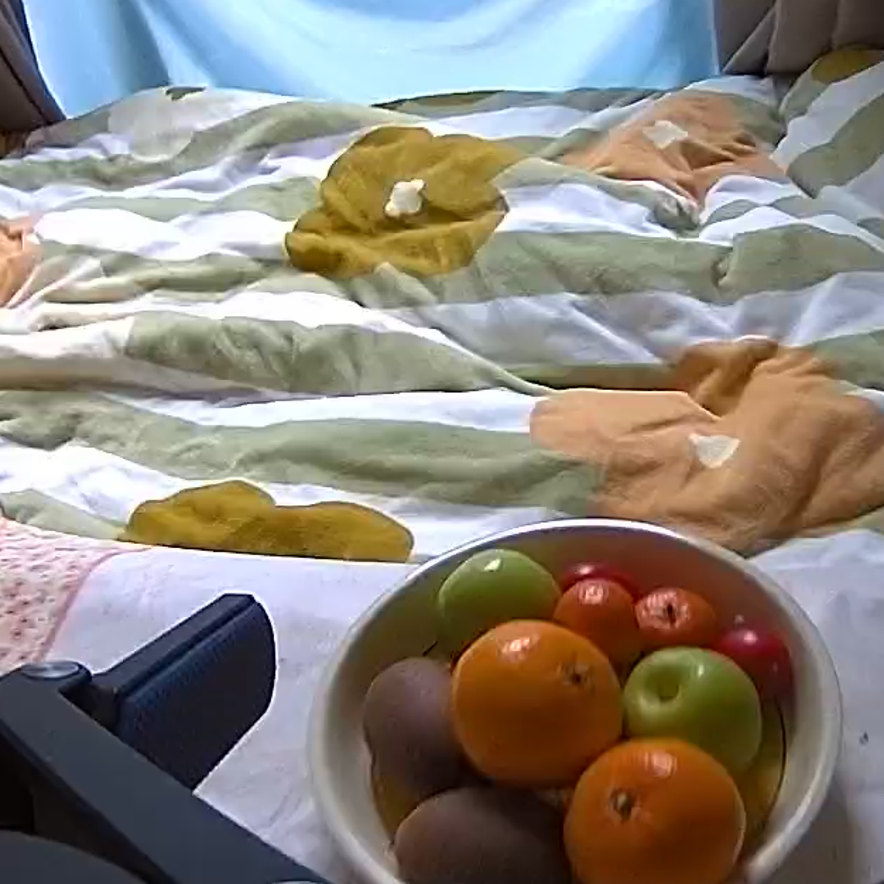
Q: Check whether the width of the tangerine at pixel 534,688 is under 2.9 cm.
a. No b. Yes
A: a
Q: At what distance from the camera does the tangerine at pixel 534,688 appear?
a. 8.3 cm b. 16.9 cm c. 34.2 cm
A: c
